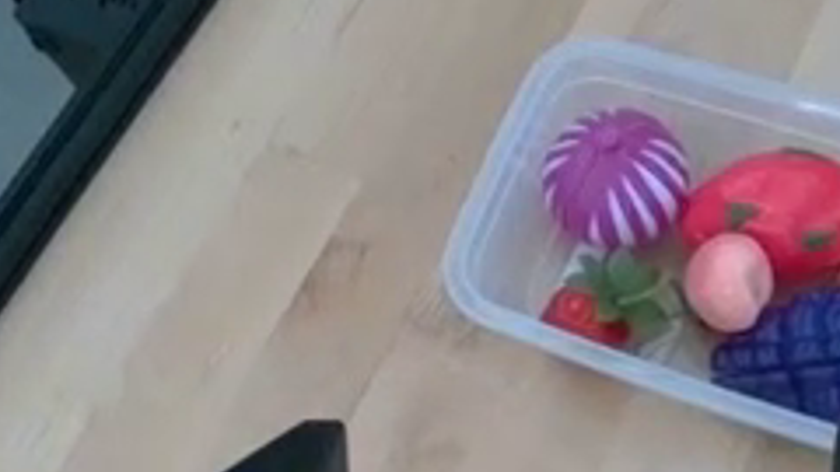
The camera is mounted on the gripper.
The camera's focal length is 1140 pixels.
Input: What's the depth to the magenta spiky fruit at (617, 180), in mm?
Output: 414 millimetres
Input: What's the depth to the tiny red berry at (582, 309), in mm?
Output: 404 millimetres
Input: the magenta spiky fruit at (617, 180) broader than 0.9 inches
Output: yes
